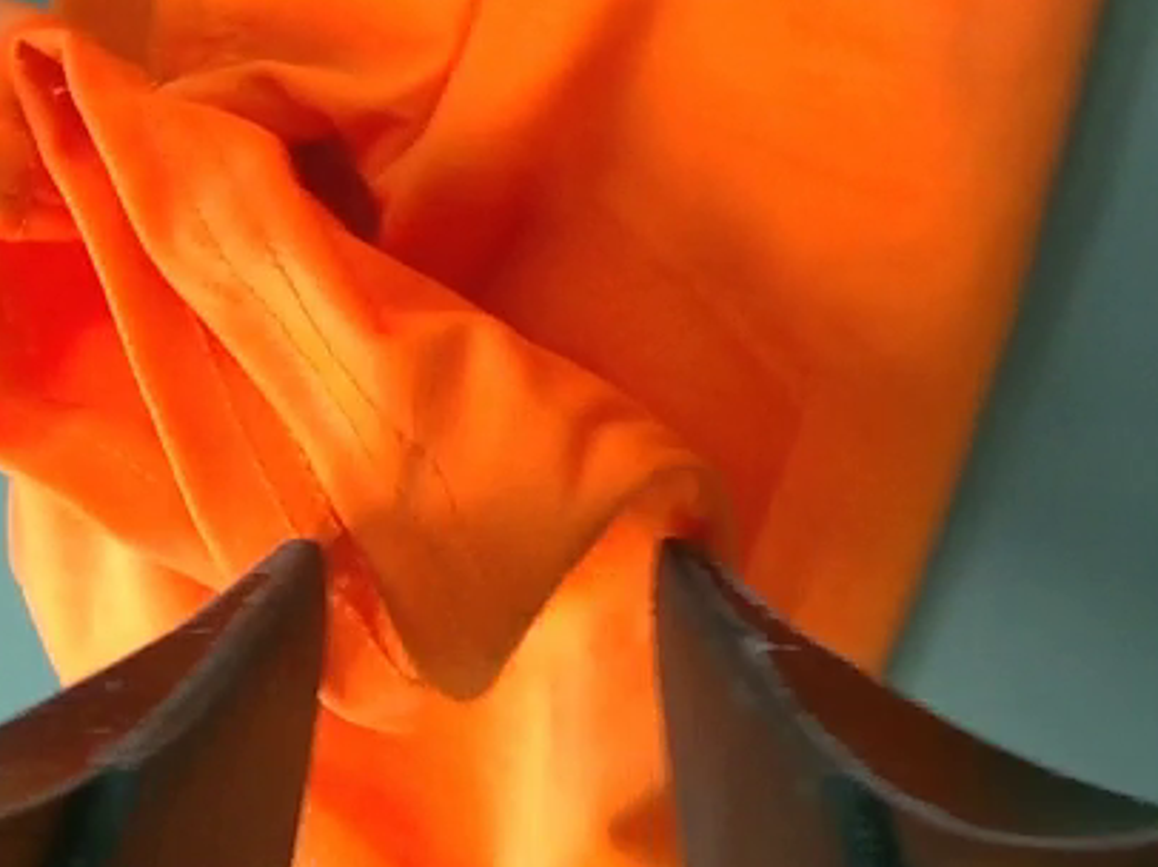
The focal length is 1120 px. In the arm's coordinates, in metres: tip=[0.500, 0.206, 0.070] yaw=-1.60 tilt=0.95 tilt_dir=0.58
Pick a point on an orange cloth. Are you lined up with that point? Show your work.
Orange cloth: at (683, 24)
Where the gripper would land, going straight down: (488, 563)
Error right in the picture ≈ 0.010 m
Error up in the picture ≈ 0.073 m
Picture right, in the arm's axes = (cos(yaw), sin(yaw)) = (cos(-1.60), sin(-1.60)) = (-0.029, -1.000)
Picture up, in the arm's axes = (-sin(yaw), cos(yaw)) = (1.000, -0.029)
Move = error right × picture right + error up × picture up = 0.010 × (-0.029, -1.000) + 0.073 × (1.000, -0.029) = (0.073, -0.012) m
New position = tip + move = (0.500, 0.206) + (0.073, -0.012) = (0.573, 0.194) m
Distance to move = √(0.073² + (-0.012)²) = 0.074 m
Lined up (within 0.02 m)? 0.074 ≥ 0.02, so no
